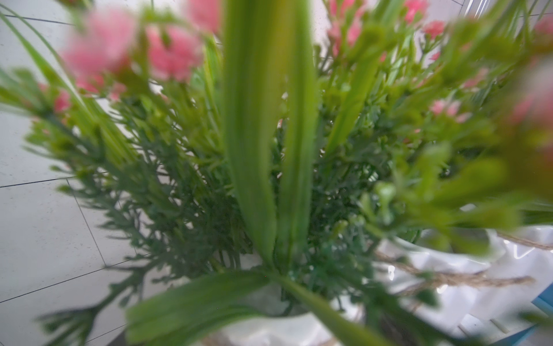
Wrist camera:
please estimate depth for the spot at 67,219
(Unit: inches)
The estimated depth of the spot at 67,219 from the camera is 8.7 in.

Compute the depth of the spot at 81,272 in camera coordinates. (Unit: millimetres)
The distance from the camera to the spot at 81,272 is 248 mm.

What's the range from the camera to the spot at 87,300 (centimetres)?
From where the picture was taken, the spot at 87,300 is about 26.4 cm away.

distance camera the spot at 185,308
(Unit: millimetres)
In this image, the depth of the spot at 185,308 is roughly 82 mm.

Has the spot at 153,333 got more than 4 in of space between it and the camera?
nope

